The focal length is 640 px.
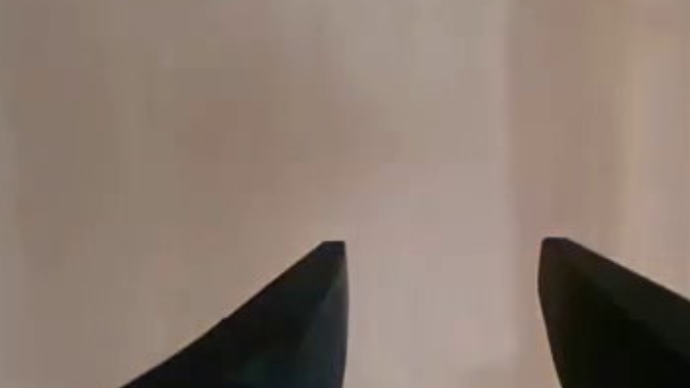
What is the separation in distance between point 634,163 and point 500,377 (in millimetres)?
106

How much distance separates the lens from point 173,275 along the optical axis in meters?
0.25

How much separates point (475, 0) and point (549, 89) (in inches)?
1.82

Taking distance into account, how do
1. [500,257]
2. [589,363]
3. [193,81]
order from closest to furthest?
[589,363], [193,81], [500,257]

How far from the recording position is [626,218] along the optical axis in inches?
10.33

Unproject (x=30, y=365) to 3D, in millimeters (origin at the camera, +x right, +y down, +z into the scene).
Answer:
(-118, 64, 247)

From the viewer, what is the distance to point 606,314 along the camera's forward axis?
3.22 inches

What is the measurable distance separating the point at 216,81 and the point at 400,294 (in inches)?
4.32

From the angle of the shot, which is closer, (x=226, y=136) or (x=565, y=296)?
(x=565, y=296)

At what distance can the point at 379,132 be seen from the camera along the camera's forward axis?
9.64 inches

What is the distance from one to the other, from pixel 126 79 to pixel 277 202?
2.78 inches

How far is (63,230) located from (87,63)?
6.1 centimetres

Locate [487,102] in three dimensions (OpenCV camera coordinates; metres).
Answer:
(0.056, -0.036, 0.247)

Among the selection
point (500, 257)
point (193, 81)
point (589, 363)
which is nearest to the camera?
point (589, 363)

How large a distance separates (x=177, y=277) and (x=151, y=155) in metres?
0.05

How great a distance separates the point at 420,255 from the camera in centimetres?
25.6

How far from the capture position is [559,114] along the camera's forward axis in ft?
0.82

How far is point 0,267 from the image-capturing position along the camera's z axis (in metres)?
0.24

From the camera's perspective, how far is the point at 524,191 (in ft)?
0.84

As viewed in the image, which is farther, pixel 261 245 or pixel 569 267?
pixel 261 245

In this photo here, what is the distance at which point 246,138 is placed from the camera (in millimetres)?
240

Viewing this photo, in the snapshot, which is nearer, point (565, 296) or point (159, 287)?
point (565, 296)

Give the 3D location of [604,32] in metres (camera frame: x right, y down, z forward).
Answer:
(0.104, -0.065, 0.247)
